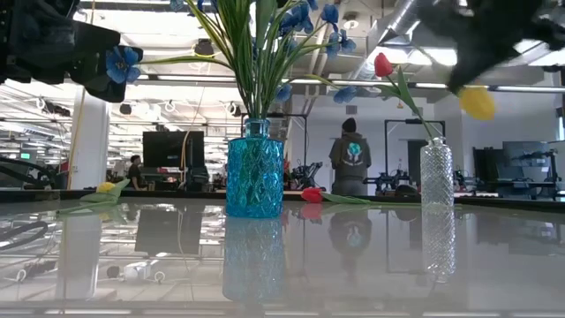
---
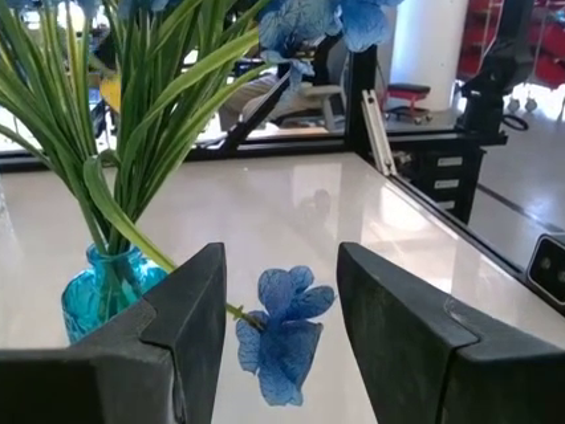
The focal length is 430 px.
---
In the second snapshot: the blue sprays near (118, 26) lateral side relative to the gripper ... left
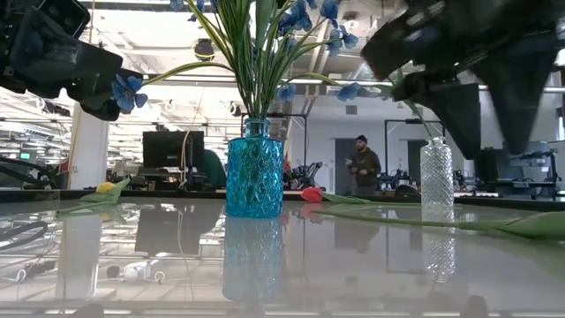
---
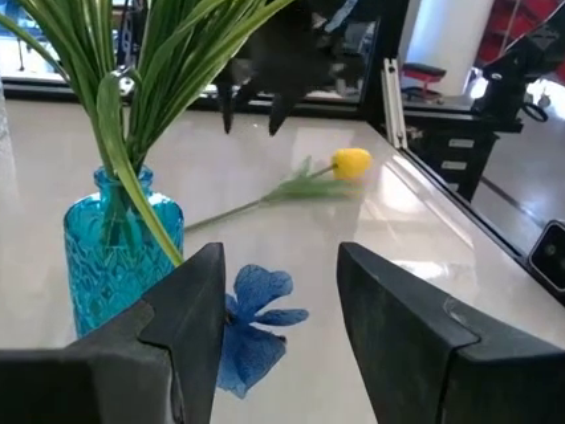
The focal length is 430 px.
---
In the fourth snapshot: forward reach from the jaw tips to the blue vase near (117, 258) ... 4 inches
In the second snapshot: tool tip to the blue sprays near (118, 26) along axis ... 3 inches
